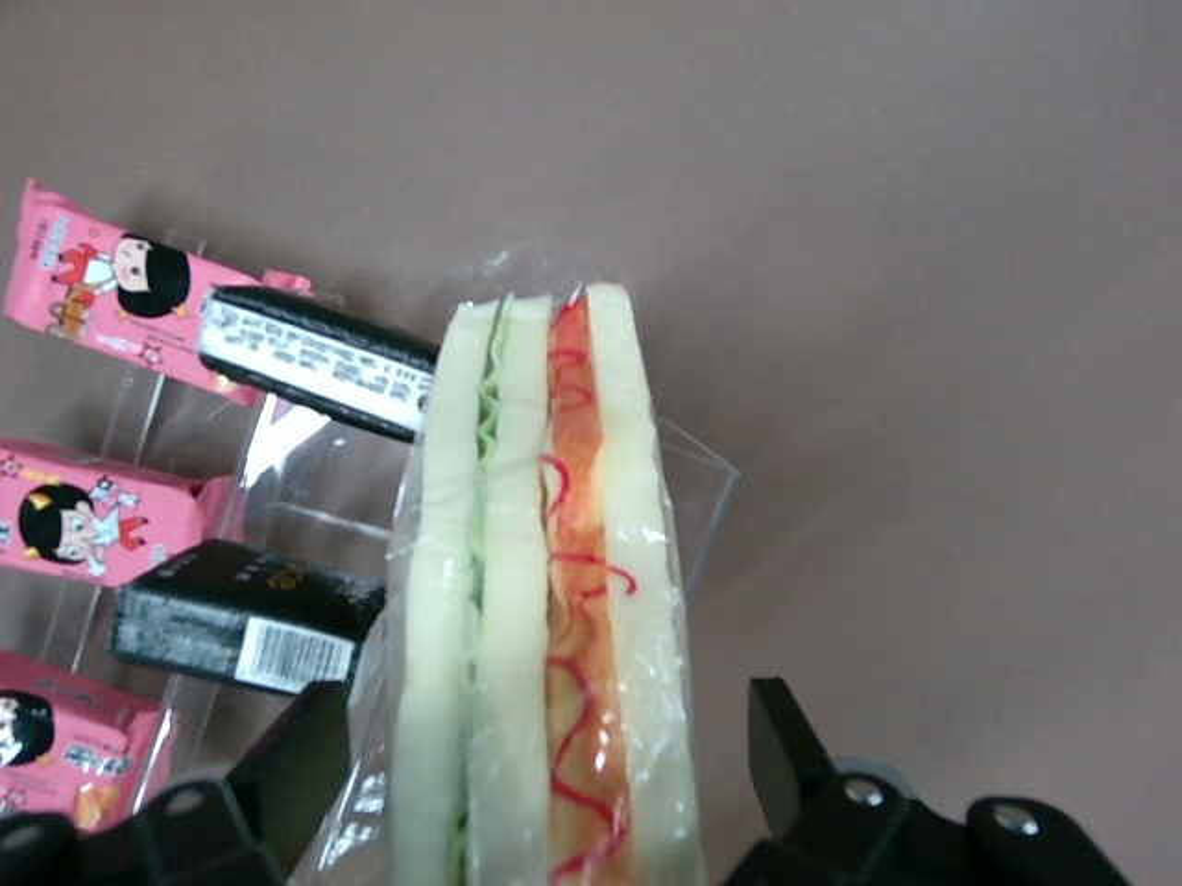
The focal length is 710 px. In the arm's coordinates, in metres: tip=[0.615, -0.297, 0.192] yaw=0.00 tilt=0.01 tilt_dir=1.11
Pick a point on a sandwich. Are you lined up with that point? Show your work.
Sandwich: pixel (545, 610)
Spot straight below the gripper: (554, 688)
Gap right in the picture ≈ 0.000 m
Gap up in the picture ≈ 0.024 m
Picture right, in the arm's axes = (cos(yaw), sin(yaw)) = (cos(0.00), sin(0.00)) = (1.000, 0.000)
Picture up, in the arm's axes = (-sin(yaw), cos(yaw)) = (0.000, 1.000)
Move = gap right × picture right + gap up × picture up = 0.000 × (1.000, 0.000) + 0.024 × (0.000, 1.000) = (0.000, 0.024) m
New position = tip + move = (0.615, -0.297) + (0.000, 0.024) = (0.615, -0.273) m
Distance to move = √(0.000² + 0.024²) = 0.024 m
Lined up (within 0.02 m)? 0.024 ≥ 0.02, so no
